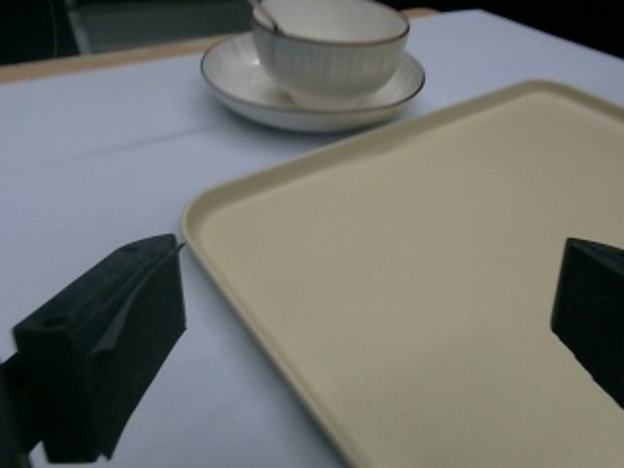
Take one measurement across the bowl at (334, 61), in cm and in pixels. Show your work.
Real span ≈ 10.0 cm
Edge pixels: (258, 54), (400, 54)
Span in the image = 400 - 258 = 142 px
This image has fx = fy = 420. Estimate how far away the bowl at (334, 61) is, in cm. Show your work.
Depth = focal length * real span / span in the image = 420 * 10.0 / 142 = 29.6 cm
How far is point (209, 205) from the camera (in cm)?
24.2
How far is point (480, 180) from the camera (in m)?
0.290
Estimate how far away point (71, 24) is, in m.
1.409
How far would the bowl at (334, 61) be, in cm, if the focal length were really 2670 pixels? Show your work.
Depth = focal length * real span / span in the image = 2670 * 10.0 / 142 = 188.0 cm
